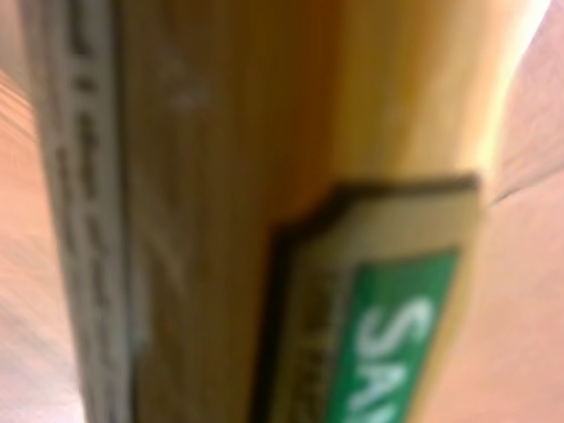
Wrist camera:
Say the depth of pixel [538, 115]. I need it in mm. Say it as you would aloud. Answer: two hundred ninety-six millimetres
Which one is more in the foreground, pixel [441, 416] or pixel [3, 305]? Answer: pixel [3, 305]
Which object has the greater depth, pixel [491, 330] or pixel [31, 286]? Answer: pixel [491, 330]
How far into the scene is pixel [25, 186], counting from the camera? I need it in mm. Say it as you would aloud. Answer: three hundred fifty-nine millimetres
Give me the range from the camera to pixel [492, 248]. I need it in mm. Say it as you would aloud. Answer: three hundred fifty-four millimetres
